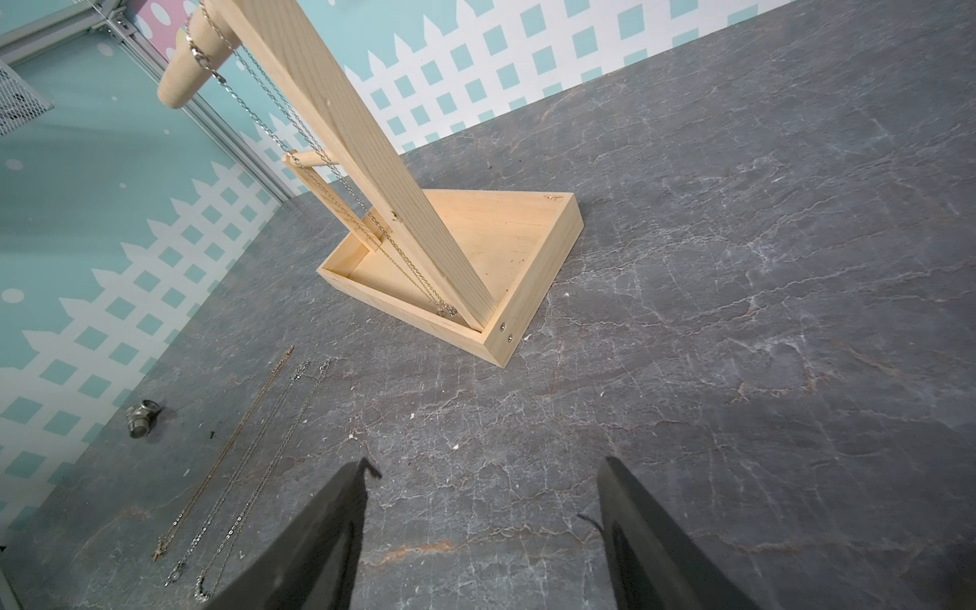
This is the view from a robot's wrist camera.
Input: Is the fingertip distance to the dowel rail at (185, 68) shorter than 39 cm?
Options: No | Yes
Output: Yes
